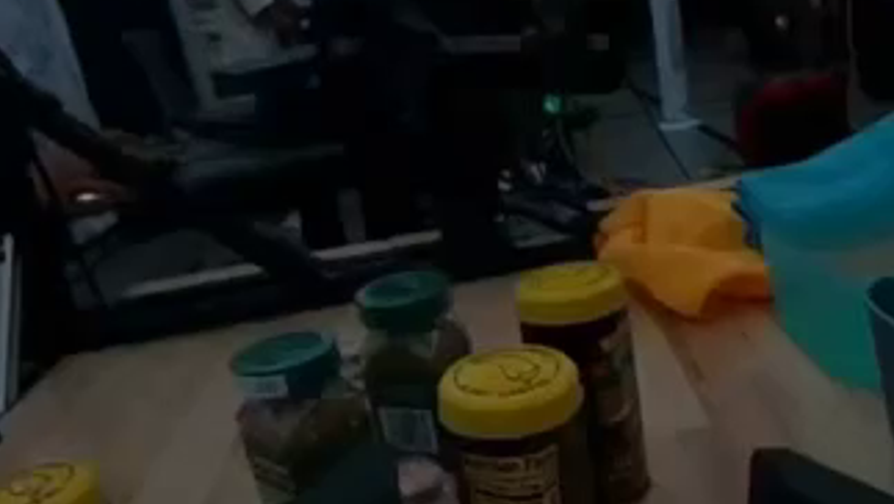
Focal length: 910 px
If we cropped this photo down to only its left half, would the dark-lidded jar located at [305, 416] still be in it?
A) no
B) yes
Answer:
B
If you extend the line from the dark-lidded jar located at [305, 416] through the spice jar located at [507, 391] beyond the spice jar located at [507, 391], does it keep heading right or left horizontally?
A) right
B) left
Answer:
A
